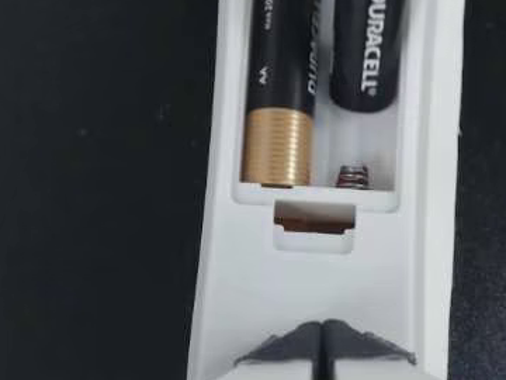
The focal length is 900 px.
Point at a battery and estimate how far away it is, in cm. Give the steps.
Position in the image: (283, 75)
Edge pixels: (249, 74), (316, 78)
Apparent size = sqrt((316 - 249)**2 + (78 - 74)**2) = 67 px
Physical size ~ 1.4 cm
Depth = focal length * physical size / apparent size = 900 * 1.4 / 67 = 18.8 cm
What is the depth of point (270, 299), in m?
0.174
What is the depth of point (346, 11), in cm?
17.8
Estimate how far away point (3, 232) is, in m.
0.200
